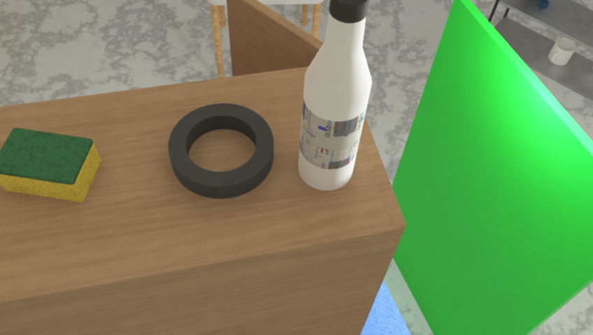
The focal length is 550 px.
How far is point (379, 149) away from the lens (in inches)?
85.70

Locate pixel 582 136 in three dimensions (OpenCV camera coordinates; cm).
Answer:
(48.7, -5.3, 93.3)

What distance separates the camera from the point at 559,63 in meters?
2.473

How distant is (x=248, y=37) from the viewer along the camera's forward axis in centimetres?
81.0

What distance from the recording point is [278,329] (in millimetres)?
733

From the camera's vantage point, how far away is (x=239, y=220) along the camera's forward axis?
0.560m

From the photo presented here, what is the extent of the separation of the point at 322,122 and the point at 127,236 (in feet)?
0.740

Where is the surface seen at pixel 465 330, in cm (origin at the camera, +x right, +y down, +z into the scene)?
(47.3, 45.7, 153.3)

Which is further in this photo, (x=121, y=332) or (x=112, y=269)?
(x=121, y=332)

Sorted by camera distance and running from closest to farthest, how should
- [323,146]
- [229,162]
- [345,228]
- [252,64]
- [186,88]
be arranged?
[323,146] < [345,228] < [229,162] < [186,88] < [252,64]

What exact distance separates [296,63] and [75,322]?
1.413 ft

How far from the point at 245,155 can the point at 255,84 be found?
11.0 cm

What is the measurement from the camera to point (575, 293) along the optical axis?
3.470 ft

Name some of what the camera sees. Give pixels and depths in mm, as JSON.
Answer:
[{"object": "sponge", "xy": [48, 164], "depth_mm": 543}, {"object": "bottle", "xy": [335, 99], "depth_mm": 470}]

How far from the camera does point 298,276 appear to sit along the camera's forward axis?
0.603 meters

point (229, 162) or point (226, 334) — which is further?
point (226, 334)

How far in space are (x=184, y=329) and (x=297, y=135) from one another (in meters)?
0.270

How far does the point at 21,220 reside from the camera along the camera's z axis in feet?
1.804
